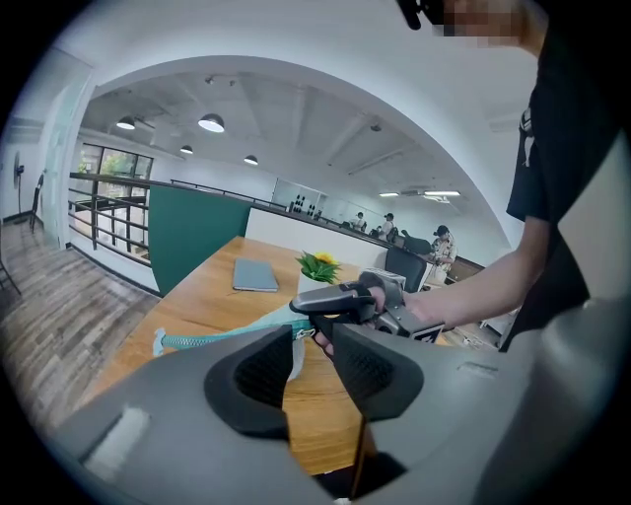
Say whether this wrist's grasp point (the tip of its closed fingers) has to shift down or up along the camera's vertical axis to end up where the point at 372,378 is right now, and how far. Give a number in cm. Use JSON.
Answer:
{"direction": "down", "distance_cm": 2.1}

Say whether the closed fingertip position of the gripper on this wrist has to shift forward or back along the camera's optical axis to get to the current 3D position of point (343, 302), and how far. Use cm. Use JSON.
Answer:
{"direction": "forward", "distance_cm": 6.5}

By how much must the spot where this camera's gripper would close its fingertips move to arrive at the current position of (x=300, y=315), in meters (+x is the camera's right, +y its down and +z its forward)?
(-0.026, 0.021, 0.058)

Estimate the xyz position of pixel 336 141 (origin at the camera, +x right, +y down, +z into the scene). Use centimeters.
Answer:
(58.2, -307.6, 358.2)

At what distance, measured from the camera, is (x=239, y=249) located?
2.370 feet

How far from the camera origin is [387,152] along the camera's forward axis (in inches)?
126.97

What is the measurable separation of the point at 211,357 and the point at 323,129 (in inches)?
177.45

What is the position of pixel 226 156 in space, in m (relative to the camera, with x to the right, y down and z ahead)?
(-3.118, -3.334, 4.218)

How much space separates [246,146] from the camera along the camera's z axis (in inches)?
168.46

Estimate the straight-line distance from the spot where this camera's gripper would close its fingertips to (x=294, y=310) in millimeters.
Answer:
69

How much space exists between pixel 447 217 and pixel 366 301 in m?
5.67

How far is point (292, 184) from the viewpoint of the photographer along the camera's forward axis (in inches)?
199.42

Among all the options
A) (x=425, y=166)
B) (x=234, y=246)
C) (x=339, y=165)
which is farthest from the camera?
(x=339, y=165)

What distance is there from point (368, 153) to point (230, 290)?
4668 mm

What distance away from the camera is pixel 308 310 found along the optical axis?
0.17 m

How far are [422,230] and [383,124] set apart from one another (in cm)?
372.0

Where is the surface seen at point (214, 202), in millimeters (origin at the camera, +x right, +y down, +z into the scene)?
(-615, -299, 781)

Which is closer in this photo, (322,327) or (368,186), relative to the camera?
(322,327)

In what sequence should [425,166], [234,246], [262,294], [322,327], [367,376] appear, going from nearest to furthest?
[367,376] → [322,327] → [262,294] → [234,246] → [425,166]

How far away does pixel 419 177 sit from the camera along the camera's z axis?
11.986 ft

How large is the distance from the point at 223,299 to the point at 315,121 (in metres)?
4.22

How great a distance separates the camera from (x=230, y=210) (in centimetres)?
83.4

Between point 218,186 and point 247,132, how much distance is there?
2.11 metres

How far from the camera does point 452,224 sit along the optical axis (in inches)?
146.25

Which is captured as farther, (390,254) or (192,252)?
(390,254)

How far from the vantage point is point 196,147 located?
12.438 feet

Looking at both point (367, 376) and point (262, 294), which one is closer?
point (367, 376)
